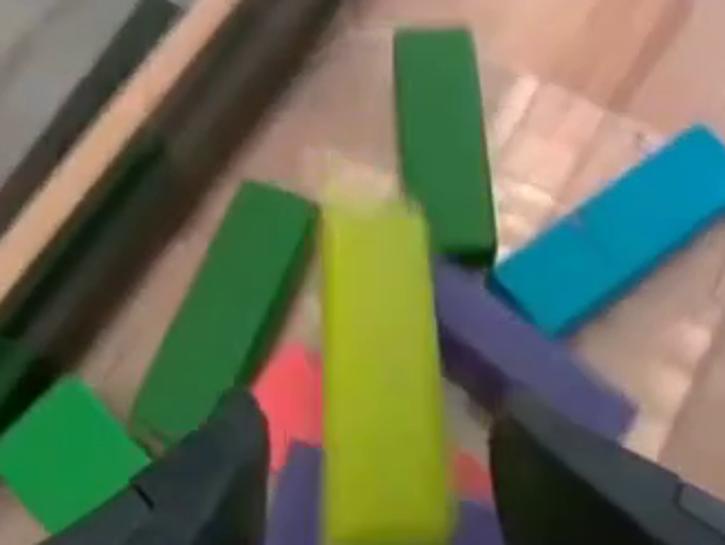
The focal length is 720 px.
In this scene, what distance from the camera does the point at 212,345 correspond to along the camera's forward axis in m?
0.184

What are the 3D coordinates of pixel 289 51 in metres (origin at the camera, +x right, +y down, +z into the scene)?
(-0.025, -0.072, 0.238)

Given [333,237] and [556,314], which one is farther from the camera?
[556,314]

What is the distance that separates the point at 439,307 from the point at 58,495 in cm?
10.6

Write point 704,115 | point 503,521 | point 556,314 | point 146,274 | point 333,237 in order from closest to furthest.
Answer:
point 503,521
point 333,237
point 556,314
point 146,274
point 704,115

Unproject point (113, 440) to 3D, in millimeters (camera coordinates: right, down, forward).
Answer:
(-63, 42, 175)

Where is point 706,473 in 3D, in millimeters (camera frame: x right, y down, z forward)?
(88, 52, 188)

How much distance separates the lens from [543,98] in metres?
0.234

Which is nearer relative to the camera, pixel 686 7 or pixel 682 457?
pixel 682 457

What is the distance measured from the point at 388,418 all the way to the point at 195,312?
0.230 ft

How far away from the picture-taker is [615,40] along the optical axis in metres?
0.243

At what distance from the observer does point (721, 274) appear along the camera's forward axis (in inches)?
8.26

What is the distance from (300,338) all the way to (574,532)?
12.0 centimetres

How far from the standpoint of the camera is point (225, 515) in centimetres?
6.8

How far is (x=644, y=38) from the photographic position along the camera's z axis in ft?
0.796

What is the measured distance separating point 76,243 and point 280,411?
0.266 ft

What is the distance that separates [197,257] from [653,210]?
0.422ft

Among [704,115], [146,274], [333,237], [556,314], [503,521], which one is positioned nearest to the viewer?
[503,521]

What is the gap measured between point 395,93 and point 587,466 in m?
0.160

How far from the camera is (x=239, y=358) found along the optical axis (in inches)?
7.17

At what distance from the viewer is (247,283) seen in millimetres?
192

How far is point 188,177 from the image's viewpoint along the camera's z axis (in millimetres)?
217

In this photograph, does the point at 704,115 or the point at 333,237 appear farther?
the point at 704,115
